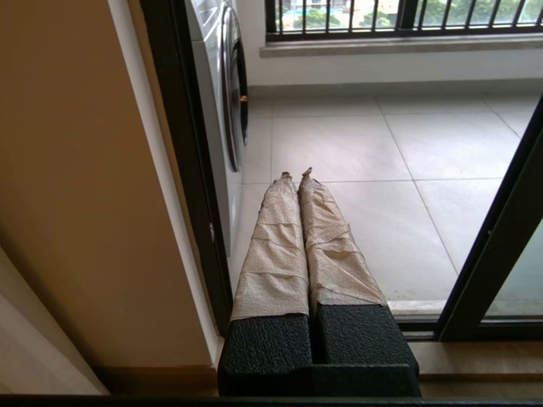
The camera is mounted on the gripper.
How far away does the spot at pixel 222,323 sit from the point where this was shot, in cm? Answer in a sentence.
Along the camera's viewing axis, the spot at pixel 222,323 is 91.6 cm out.

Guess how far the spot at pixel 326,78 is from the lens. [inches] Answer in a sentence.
Relative to the camera, the spot at pixel 326,78 sits at a depth of 83.8 in.

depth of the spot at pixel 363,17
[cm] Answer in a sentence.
The spot at pixel 363,17 has a depth from the camera of 205.6 cm.

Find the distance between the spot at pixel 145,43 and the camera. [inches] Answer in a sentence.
Relative to the camera, the spot at pixel 145,43 sits at a depth of 18.5 in.

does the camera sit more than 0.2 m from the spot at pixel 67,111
yes

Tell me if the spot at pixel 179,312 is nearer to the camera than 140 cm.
yes

